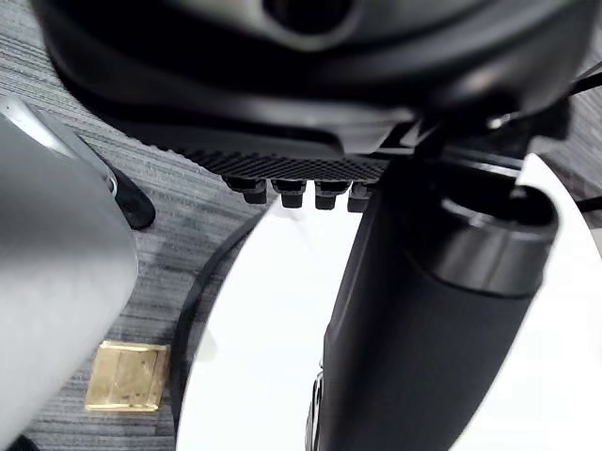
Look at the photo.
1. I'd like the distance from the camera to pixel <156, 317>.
~60.8 cm
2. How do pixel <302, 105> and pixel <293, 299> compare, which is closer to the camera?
pixel <302, 105>
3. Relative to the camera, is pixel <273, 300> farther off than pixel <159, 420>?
no
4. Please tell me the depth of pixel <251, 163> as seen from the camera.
~7.7 cm
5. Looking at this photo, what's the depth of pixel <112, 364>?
~57.2 cm
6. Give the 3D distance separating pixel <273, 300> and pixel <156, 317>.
~43.0 cm
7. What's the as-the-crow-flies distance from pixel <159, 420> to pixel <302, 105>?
~75.3 cm
